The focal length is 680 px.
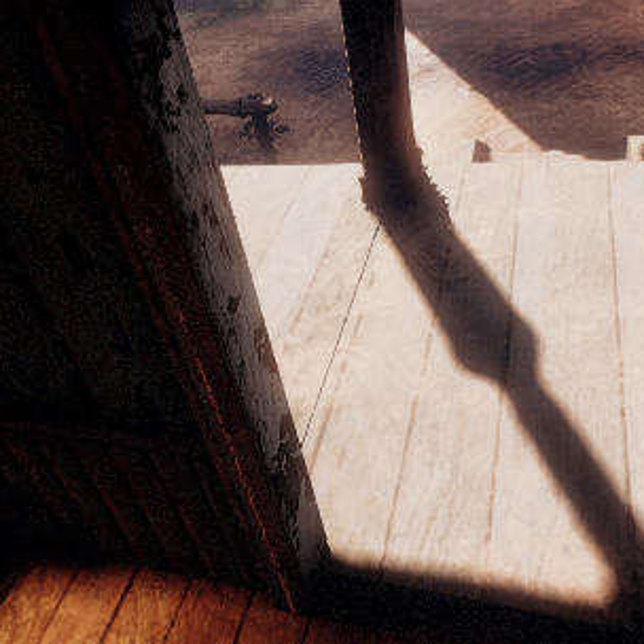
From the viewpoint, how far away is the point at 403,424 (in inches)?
121

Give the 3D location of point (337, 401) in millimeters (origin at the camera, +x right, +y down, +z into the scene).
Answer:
(69, 359, 3250)

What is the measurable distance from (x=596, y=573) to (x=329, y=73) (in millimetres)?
7596

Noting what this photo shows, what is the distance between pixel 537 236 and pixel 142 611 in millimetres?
2767

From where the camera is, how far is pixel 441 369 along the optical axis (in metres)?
3.28

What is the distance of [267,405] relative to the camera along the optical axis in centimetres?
207

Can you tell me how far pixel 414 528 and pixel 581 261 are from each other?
5.93 ft

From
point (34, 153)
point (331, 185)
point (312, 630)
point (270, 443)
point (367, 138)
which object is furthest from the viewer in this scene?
point (331, 185)

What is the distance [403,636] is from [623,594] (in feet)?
2.47

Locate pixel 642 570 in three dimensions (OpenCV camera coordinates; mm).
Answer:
(1093, 836, 2460)

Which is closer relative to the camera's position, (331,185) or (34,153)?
(34,153)

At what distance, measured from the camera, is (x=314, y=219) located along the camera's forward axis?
441 centimetres

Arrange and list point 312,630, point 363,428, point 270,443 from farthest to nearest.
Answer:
point 363,428 > point 312,630 > point 270,443

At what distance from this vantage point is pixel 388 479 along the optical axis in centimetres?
289

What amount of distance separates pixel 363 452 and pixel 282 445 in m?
0.87

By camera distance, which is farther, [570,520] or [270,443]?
[570,520]

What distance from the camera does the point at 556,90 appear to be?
7320mm

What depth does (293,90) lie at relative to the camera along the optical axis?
8.53 metres

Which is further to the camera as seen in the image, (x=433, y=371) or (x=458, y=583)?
(x=433, y=371)

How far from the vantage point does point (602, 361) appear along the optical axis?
316 centimetres

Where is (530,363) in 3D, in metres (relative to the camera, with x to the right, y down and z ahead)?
(0.96, 0.18, 3.21)

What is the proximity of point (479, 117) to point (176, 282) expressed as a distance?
20.8ft

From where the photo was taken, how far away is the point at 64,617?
269 cm
